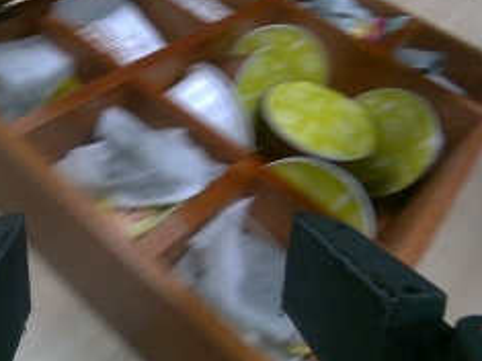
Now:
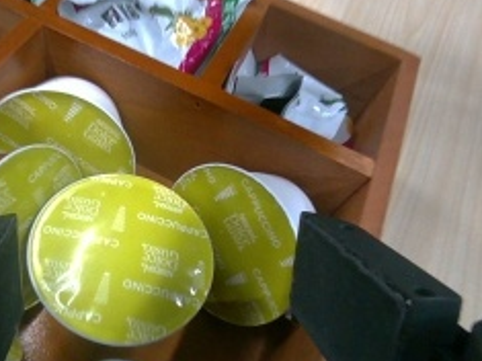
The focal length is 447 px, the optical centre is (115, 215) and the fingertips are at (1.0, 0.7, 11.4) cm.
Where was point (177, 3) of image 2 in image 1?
[359, 13]
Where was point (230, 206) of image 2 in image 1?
[388, 114]
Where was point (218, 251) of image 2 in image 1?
[378, 136]
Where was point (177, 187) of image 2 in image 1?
[355, 99]
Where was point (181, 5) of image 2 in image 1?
[361, 14]
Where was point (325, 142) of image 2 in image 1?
[453, 95]
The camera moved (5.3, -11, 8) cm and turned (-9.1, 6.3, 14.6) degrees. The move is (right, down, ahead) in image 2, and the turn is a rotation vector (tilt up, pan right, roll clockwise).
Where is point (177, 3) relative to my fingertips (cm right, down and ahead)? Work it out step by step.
Same point in image 1: (359, 13)
Lens distortion: small
Corrected for the turn = (359, 13) rotated by (9.1, -6.3, -14.6) degrees = (250, -121)
Parallax in y = -121 − 3 = -124 px
Pixels from centre = -121 − 215 = -336 px
Depth = (focal length × move down − pixels from centre × move ahead) ÷ parallax = (447 × (-11) − (-336) × 8) ÷ (-124) = (-4917 − (-2688)) ÷ (-124) = -2229 ÷ (-124) = 18.0 cm
Right of the camera = (x − centre x) × depth ÷ focal length = (177 − 115) × 18.0 ÷ 447 = 2.5 cm
Down from the camera = (y − centre y) × depth ÷ focal length = (3 − 215) × 18.0 ÷ 447 = -8.5 cm
Offset = (right, down, depth) − fingertips = (2.5, -8.5, 18.0) − (1.0, 0.7, 11.4) = (1.5, -9.2, 6.6) cm
Between the fingers? no
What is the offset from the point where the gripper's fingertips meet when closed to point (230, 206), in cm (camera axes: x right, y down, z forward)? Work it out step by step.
Same point in image 1: (388, 114)
Lens distortion: small
Corrected for the turn = (388, 114) rotated by (9.1, -6.3, -14.6) degrees = (296, -17)
Parallax in y = -17 − 206 = -223 px
Pixels from centre = -17 − 215 = -232 px
Depth = (focal length × move down − pixels from centre × move ahead) ÷ parallax = (447 × (-11) − (-232) × 8) ÷ (-223) = (-4917 − (-1856)) ÷ (-223) = -3061 ÷ (-223) = 13.7 cm
Right of the camera = (x − centre x) × depth ÷ focal length = (230 − 115) × 13.7 ÷ 447 = 3.5 cm
Down from the camera = (y − centre y) × depth ÷ focal length = (206 − 215) × 13.7 ÷ 447 = -0.3 cm
Offset = (right, down, depth) − fingertips = (3.5, -0.3, 13.7) − (1.0, 0.7, 11.4) = (2.5, -1.0, 2.3) cm
Between the fingers? no
